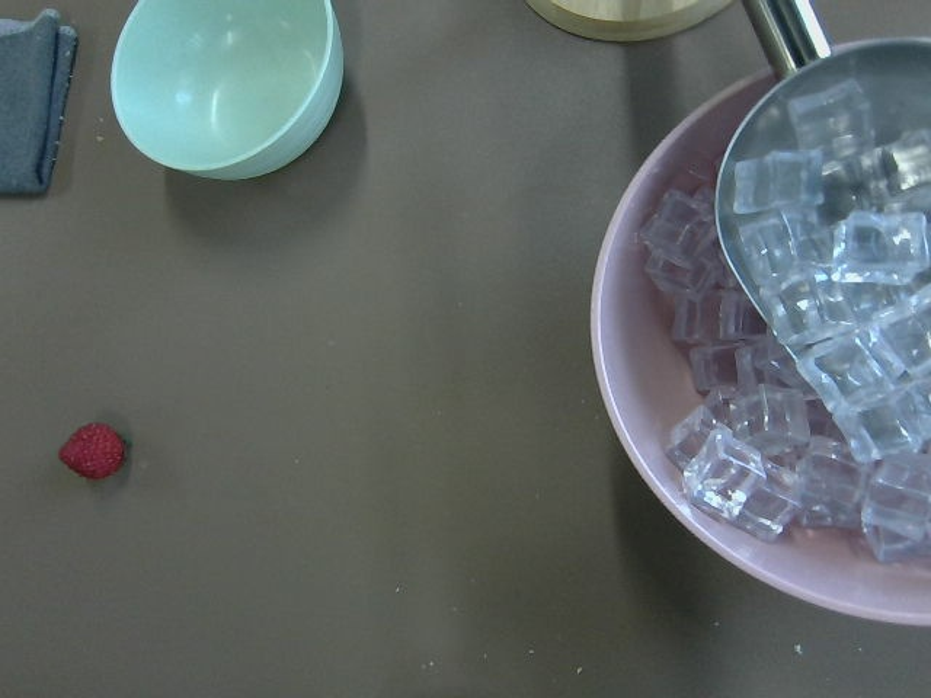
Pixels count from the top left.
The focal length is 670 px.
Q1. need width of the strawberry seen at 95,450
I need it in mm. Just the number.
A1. 31

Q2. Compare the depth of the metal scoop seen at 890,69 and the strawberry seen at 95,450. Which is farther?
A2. strawberry

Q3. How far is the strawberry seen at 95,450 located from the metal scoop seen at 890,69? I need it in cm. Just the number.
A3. 41.3

